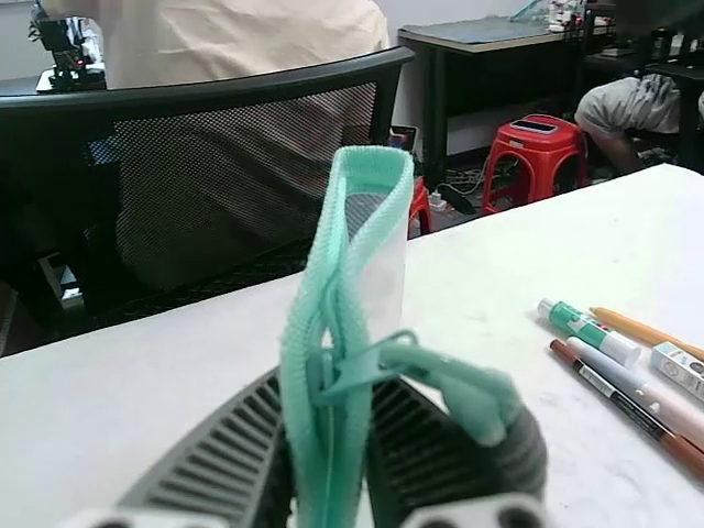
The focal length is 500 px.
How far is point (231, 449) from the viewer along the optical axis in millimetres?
92

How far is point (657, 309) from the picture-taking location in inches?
14.97

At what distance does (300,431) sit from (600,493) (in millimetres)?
237

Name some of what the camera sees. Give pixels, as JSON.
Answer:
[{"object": "pouch", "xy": [369, 248]}, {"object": "stationery", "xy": [622, 369]}, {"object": "orange pencil", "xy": [649, 331]}, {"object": "green-capped stick", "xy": [585, 331]}]

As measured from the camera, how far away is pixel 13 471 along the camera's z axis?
328mm

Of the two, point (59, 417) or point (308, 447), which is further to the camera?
point (59, 417)

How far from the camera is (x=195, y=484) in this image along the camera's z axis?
8.4 cm

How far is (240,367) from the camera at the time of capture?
1.225ft

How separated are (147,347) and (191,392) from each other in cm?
7.4

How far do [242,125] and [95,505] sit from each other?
42.4 centimetres

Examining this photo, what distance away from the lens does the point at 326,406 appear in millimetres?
100

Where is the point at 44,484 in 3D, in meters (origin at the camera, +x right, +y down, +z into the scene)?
(-0.198, 0.140, 0.316)

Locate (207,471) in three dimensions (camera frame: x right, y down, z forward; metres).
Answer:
(-0.026, 0.036, 0.087)

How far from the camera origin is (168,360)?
393 millimetres

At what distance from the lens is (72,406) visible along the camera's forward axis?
36.8 centimetres

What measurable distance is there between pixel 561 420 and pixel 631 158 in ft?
5.173

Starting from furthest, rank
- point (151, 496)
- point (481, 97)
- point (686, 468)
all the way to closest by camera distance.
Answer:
point (481, 97) → point (686, 468) → point (151, 496)
